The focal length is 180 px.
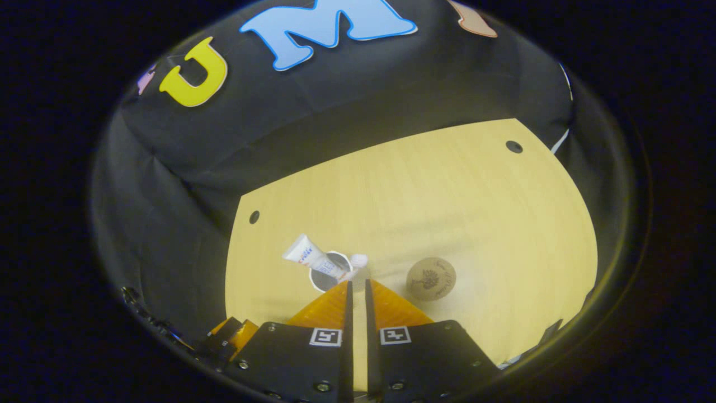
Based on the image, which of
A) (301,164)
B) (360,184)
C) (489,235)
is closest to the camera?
(489,235)

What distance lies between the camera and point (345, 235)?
431 mm

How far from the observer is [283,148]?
555mm

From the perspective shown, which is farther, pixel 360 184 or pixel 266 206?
pixel 266 206

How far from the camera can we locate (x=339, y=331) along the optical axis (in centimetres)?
7.4

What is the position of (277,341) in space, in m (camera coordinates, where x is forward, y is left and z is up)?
(0.061, 0.035, -0.064)

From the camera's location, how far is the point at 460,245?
304 millimetres

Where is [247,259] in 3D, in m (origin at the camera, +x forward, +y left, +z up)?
(0.557, 0.372, -0.161)

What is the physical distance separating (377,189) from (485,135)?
38.8 cm

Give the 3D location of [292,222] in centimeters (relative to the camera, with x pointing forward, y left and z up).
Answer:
(53.6, 18.2, -1.1)

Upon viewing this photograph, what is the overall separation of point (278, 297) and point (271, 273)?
8.9 cm

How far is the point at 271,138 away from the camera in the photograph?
510 mm

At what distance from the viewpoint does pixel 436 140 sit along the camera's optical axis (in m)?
0.454

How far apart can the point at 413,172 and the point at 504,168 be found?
0.243 meters

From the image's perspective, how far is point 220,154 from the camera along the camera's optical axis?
0.540 m

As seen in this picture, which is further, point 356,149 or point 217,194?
point 217,194

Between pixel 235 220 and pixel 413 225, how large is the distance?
2.482 feet

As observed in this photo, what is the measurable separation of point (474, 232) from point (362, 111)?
0.438 m

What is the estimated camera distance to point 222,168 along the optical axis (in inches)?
24.31

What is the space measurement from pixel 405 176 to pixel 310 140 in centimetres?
32.7

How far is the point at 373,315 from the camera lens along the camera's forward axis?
9.5 centimetres

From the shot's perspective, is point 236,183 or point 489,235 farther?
point 236,183

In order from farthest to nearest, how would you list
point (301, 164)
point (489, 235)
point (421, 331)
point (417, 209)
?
1. point (301, 164)
2. point (417, 209)
3. point (489, 235)
4. point (421, 331)
